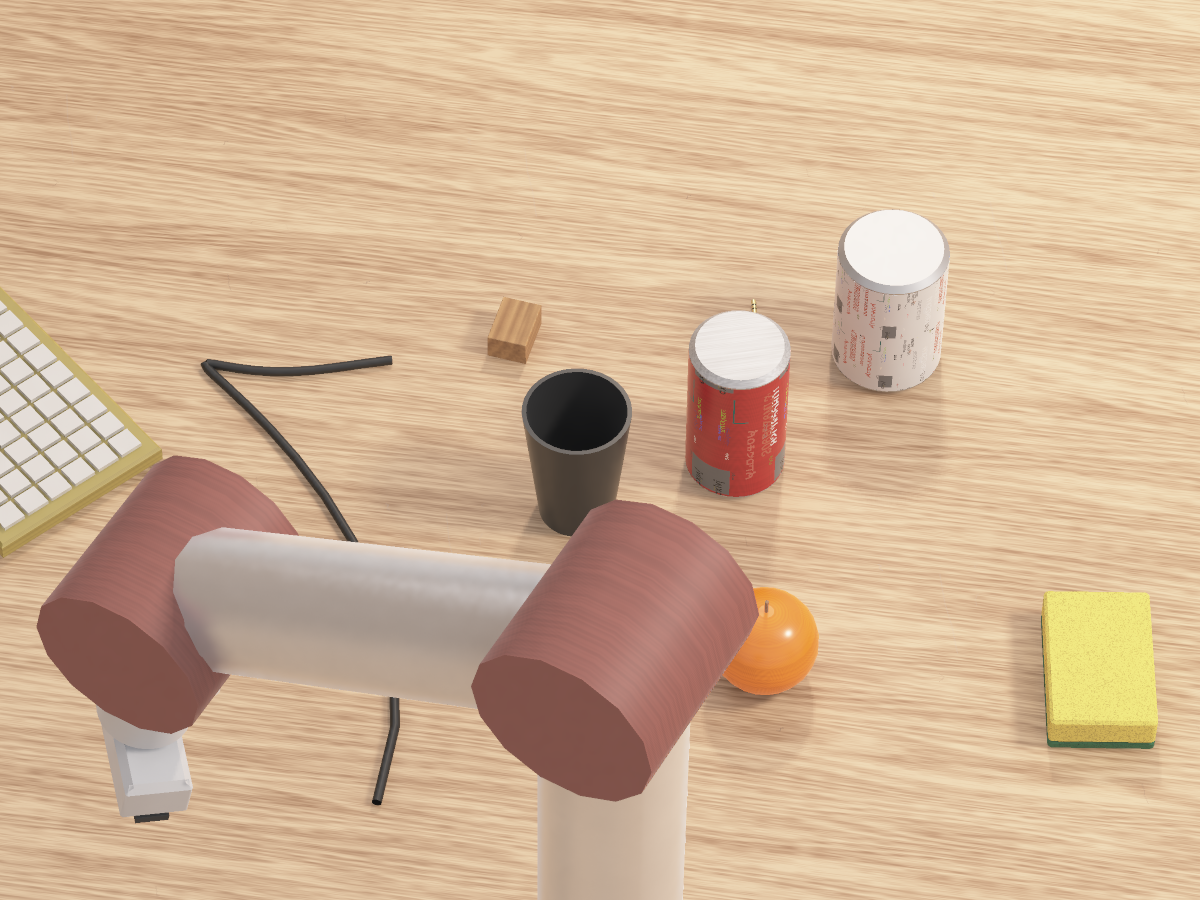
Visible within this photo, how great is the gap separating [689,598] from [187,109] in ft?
3.512

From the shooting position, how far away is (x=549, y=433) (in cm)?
326.9

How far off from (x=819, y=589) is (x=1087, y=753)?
21.1 centimetres

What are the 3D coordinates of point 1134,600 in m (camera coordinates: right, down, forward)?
(0.344, 0.097, 3.216)

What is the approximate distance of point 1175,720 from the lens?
3.193 metres

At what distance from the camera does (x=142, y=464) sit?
330.6 centimetres

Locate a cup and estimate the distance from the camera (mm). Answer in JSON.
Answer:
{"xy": [575, 443], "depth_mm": 3285}

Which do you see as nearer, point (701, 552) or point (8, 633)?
point (701, 552)

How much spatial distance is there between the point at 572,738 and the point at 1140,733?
0.712 m

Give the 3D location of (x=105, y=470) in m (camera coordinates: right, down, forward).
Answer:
(-0.326, 0.014, 3.296)

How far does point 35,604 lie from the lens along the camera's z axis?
3.245 m

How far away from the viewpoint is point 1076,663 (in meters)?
3.185

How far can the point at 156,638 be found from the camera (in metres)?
2.722

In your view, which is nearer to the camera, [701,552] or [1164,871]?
[701,552]

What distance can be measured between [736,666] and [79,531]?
0.452 m

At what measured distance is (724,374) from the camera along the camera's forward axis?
126.39 inches

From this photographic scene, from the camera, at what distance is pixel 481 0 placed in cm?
358.1

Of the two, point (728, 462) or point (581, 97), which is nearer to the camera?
point (728, 462)
